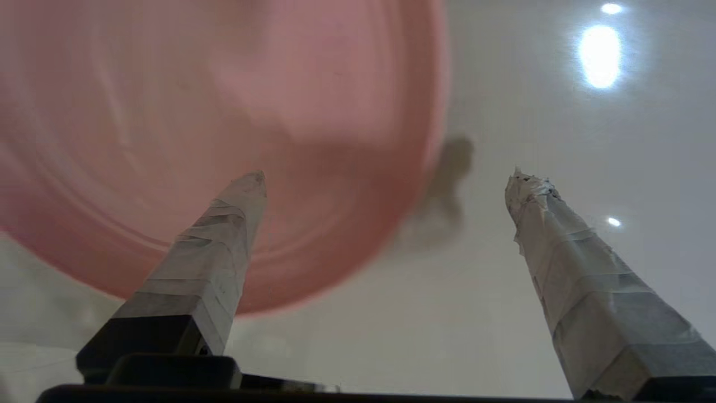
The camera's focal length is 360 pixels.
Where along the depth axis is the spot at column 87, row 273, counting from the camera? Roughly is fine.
16 centimetres

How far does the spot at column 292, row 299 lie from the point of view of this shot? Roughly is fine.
16 centimetres

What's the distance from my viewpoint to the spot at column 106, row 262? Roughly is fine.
17 centimetres

